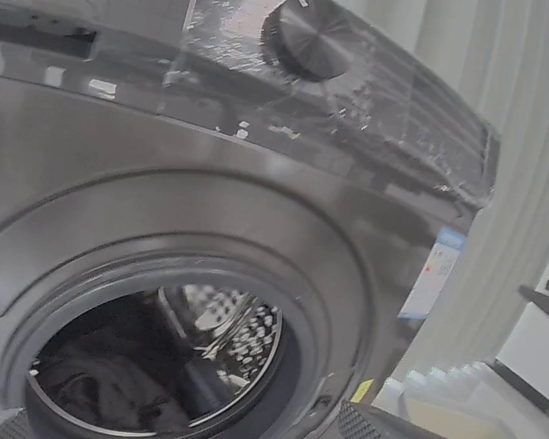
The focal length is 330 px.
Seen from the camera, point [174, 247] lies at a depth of 23.0 cm.
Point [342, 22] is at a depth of 21.8 cm.
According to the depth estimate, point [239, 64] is 19.1 cm from the camera.
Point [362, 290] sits 33.2 cm from the camera.
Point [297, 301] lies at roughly 30.1 cm from the camera.
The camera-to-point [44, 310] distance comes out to 19.1 cm.
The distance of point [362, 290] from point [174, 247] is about 19.6 cm.
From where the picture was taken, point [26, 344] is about 19.2 cm away.
